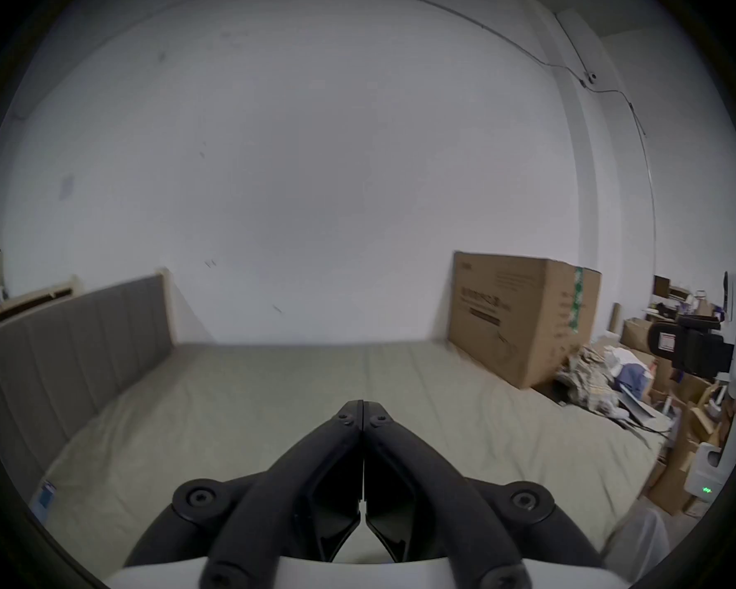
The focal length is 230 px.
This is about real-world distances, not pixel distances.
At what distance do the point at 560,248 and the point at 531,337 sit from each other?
122.5cm

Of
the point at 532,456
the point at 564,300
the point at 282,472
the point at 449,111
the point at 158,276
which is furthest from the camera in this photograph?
the point at 449,111

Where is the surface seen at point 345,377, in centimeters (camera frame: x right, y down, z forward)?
(-8.2, 30.5, 82.3)

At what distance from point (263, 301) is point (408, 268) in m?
0.731

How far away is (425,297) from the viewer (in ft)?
4.028

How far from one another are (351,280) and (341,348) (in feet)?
1.092

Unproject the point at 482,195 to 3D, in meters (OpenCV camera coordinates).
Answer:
(0.663, -0.576, 1.184)

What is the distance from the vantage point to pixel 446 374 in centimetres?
87.2

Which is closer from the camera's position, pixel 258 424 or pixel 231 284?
pixel 258 424

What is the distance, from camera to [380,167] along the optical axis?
3.435 ft

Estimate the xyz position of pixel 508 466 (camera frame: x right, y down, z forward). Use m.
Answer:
(0.334, 0.404, 0.387)

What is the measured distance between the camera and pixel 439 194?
1135 mm

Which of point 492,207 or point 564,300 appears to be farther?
point 492,207

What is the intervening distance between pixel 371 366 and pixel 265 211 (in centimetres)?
83.7

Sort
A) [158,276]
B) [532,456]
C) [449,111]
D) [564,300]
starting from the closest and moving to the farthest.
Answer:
[532,456] → [564,300] → [158,276] → [449,111]

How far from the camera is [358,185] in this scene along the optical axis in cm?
104.4

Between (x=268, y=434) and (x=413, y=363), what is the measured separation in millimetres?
651

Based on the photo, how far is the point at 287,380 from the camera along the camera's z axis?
767mm

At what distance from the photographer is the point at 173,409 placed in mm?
483

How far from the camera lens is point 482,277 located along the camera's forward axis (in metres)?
1.015

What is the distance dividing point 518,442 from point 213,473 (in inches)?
29.42

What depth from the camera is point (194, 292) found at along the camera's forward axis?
95.9 centimetres

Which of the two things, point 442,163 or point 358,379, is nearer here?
point 358,379
